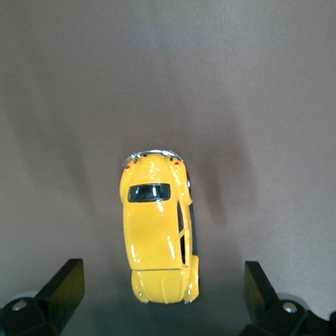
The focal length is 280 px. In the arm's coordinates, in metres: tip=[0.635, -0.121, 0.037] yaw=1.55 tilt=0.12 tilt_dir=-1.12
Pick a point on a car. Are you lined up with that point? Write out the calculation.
Car: at (160, 233)
Spot straight below the gripper: (167, 264)
Gap right in the picture ≈ -0.003 m
Gap up in the picture ≈ 0.020 m
Picture right, in the arm's axes = (cos(yaw), sin(yaw)) = (cos(1.55), sin(1.55)) = (0.021, 1.000)
Picture up, in the arm's axes = (-sin(yaw), cos(yaw)) = (-1.000, 0.021)
Move = gap right · picture right + gap up · picture up = -0.003 · (0.021, 1.000) + 0.020 · (-1.000, 0.021) = (-0.020, -0.003) m
New position = tip + move = (0.635, -0.121) + (-0.020, -0.003) = (0.615, -0.124) m
Length of the move = √((-0.020)² + (-0.003)²) = 0.02022 m
Lined up (within 0.02 m)? 0.02022 ≥ 0.02, so no
